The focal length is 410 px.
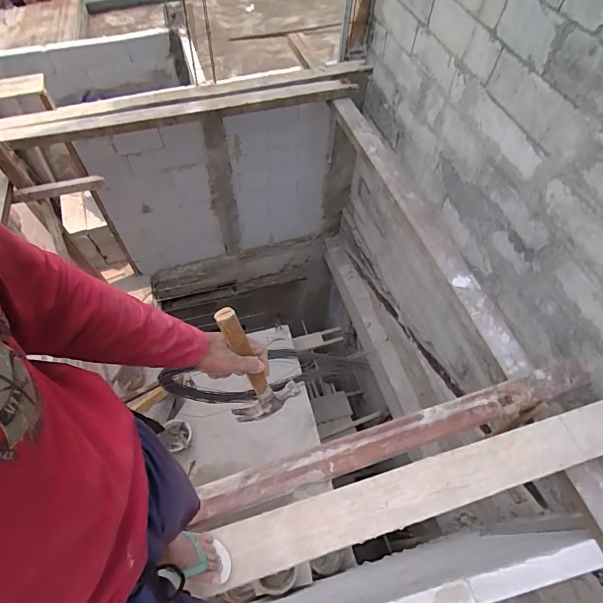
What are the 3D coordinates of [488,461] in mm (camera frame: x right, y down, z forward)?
(590, 507, 1352)

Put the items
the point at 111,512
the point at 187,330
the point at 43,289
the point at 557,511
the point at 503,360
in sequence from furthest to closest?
the point at 557,511 > the point at 503,360 > the point at 187,330 > the point at 43,289 > the point at 111,512

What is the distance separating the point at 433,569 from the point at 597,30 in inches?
101.86

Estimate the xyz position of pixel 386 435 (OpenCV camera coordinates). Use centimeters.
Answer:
(28.0, 44.7, 140.0)

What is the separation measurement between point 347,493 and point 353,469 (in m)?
0.074

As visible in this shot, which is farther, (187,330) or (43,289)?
(187,330)

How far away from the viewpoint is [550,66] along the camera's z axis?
156.2 centimetres

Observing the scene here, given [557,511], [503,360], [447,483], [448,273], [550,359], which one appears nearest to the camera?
[447,483]

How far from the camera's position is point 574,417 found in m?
1.466

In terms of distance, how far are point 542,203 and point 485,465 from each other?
111.0 centimetres

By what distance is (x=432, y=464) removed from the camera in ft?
4.442

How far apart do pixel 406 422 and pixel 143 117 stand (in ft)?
6.653

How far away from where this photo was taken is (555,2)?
1431mm

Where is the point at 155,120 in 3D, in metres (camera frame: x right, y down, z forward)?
(-0.800, -0.991, 2.138)

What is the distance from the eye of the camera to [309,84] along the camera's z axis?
248.1cm

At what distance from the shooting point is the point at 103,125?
7.011 feet

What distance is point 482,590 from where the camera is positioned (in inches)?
51.91

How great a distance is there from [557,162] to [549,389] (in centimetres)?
88.5

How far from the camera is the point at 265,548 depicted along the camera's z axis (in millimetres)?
1202

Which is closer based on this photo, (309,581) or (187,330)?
(187,330)

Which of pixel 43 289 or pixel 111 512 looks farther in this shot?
pixel 43 289

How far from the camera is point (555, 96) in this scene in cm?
157.9

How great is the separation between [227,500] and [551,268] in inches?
63.08
